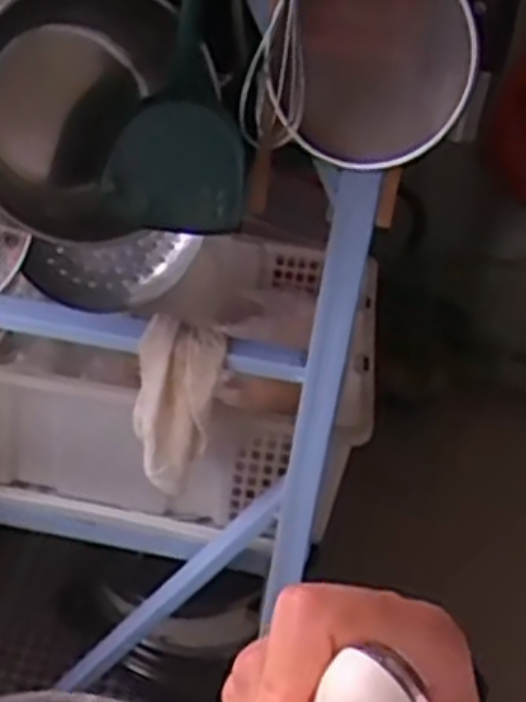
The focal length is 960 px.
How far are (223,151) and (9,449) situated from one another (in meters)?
0.49

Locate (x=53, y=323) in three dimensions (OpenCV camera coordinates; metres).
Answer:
(-0.173, -0.023, 0.784)

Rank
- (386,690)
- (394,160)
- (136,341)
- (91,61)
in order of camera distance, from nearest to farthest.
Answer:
1. (386,690)
2. (394,160)
3. (91,61)
4. (136,341)

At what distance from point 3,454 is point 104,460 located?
10.4 centimetres

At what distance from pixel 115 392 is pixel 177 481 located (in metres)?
0.12

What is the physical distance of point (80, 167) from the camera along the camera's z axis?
799 millimetres

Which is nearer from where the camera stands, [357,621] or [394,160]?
[357,621]

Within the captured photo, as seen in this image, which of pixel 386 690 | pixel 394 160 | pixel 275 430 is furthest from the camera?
pixel 275 430

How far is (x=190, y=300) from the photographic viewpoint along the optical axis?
1.12m

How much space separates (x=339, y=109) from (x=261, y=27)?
9.3 cm

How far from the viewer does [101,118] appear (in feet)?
2.42

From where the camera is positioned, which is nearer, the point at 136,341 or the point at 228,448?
the point at 136,341

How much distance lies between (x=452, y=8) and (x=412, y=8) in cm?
2.8

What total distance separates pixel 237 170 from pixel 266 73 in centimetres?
6.9

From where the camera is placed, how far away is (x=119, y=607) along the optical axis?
118.5 cm

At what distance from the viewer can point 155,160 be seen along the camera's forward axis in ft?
1.95

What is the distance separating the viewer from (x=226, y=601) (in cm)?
111.7

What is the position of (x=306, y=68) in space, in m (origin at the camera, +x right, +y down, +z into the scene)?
(0.028, -0.179, 0.598)

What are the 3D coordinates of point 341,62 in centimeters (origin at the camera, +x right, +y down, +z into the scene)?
(5.1, -18.6, 60.8)

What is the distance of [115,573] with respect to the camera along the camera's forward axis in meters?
1.16

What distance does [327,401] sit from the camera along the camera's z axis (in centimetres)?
79.5

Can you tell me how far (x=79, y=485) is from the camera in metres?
0.98

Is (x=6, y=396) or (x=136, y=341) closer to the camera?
(x=136, y=341)
